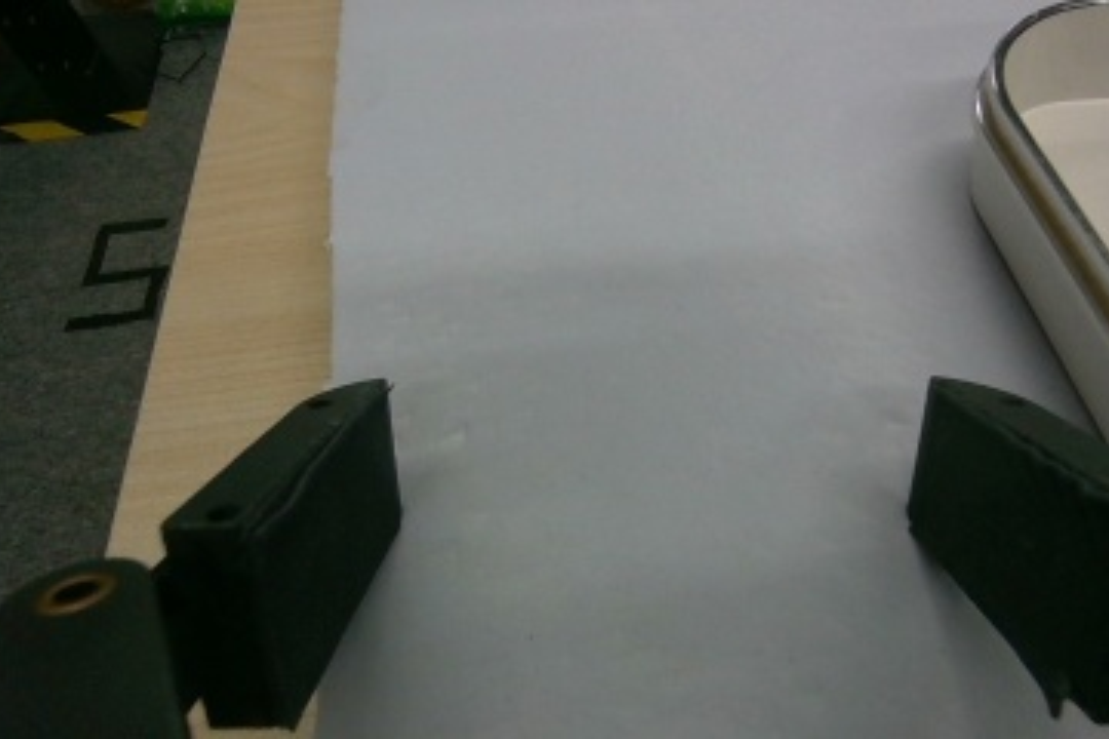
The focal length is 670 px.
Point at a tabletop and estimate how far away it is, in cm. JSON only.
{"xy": [645, 232], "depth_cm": 13.7}
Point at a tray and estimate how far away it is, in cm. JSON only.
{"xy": [1101, 290], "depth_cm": 9.8}
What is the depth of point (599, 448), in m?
0.113
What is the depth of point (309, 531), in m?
0.069
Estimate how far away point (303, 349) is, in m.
0.142
